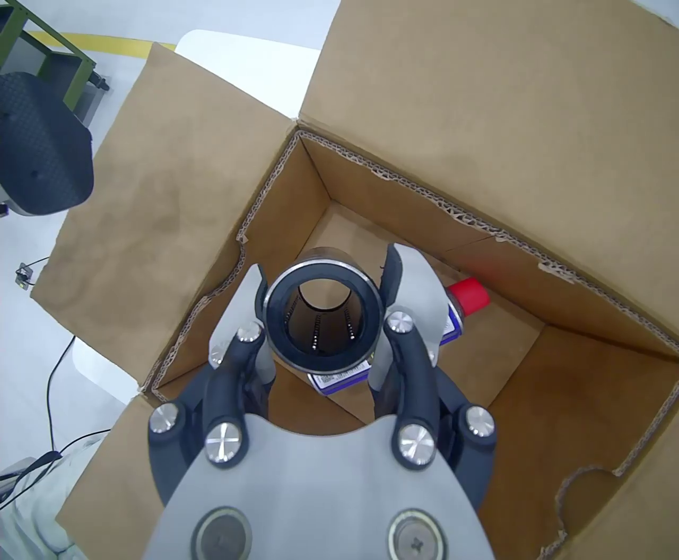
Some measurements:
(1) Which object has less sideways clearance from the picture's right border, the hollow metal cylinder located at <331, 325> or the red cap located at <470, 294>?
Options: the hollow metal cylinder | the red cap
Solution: the red cap
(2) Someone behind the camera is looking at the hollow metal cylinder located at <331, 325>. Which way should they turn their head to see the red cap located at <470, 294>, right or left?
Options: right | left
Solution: right
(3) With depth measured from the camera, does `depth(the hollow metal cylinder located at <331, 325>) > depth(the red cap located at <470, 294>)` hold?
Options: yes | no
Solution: no
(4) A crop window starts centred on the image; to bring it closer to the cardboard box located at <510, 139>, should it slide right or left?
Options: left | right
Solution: right
